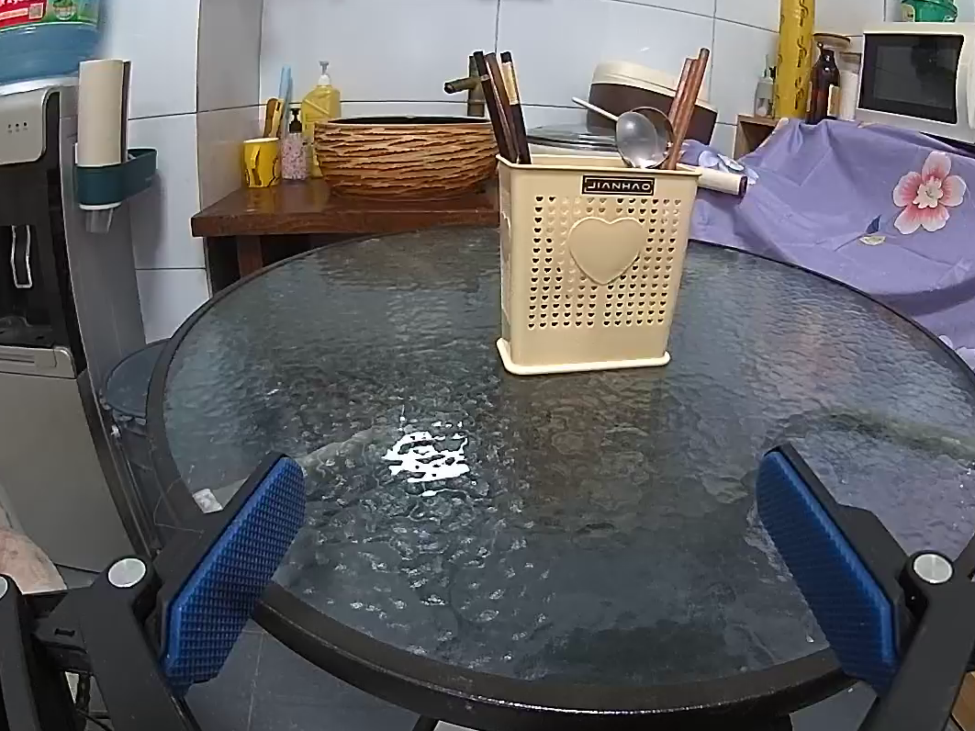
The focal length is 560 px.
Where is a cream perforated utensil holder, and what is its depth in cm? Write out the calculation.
Position in the image: (592, 265)
Opposite edges: (502, 264), (682, 265)
Span in pixels = √((682 − 502)² + (265 − 264)²) = 180 px
Real span ≈ 13.8 cm
Distance = focal length × real span / span in pixels = 560 × 13.8 / 180 = 42.9 cm
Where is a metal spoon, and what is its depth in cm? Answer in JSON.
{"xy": [640, 131], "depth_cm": 42.2}
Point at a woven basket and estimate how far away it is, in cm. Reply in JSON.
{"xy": [404, 151], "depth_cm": 94.5}
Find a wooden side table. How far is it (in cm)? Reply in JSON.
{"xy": [314, 216], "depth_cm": 92.1}
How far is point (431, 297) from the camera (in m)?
0.58
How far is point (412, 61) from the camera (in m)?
1.29
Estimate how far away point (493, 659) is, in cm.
19.3
